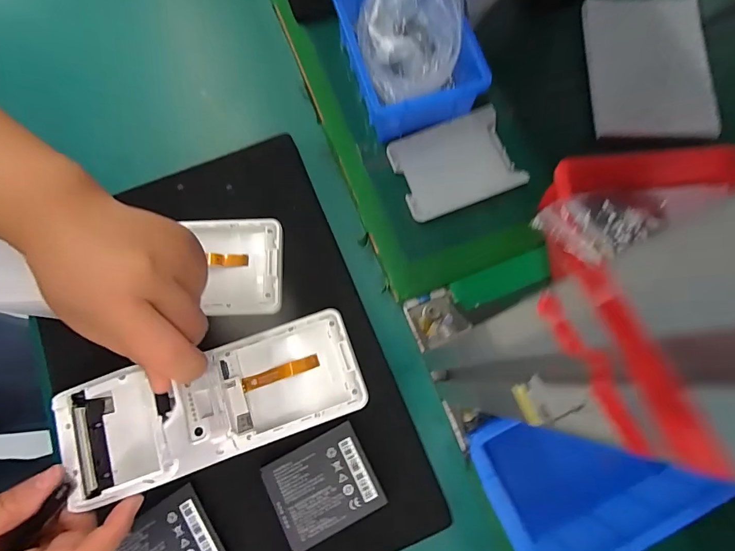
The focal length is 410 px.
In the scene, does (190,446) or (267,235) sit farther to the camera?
(267,235)

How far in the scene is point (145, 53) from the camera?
0.966 metres

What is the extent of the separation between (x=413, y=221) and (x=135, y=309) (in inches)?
8.56

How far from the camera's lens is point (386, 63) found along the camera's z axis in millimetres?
321

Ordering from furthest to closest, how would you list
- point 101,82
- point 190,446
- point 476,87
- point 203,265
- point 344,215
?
1. point 101,82
2. point 344,215
3. point 476,87
4. point 190,446
5. point 203,265

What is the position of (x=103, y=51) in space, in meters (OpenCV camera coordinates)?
(-0.670, -0.569, 1.022)

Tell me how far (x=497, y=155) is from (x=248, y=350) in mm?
261

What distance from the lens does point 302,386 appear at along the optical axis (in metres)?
0.314

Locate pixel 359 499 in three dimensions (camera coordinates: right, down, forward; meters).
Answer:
(-0.006, 0.159, 0.287)

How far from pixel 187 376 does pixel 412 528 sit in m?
0.202

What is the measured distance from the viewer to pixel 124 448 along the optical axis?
0.914ft

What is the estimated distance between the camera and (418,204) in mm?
337

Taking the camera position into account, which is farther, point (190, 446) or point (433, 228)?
point (433, 228)

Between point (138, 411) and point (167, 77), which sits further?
point (167, 77)

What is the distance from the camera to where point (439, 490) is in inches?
11.64

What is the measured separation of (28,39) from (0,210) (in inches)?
50.45

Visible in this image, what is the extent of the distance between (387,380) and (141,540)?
20.5 cm

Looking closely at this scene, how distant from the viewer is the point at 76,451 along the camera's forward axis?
26.1 cm

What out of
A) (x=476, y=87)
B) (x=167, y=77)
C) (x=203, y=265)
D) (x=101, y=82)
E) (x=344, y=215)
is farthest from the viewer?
(x=101, y=82)

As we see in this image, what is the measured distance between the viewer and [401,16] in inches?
13.61

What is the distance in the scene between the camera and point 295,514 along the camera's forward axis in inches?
11.21

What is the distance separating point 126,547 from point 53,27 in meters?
1.324

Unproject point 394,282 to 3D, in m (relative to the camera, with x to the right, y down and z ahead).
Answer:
(0.022, 0.006, 0.333)
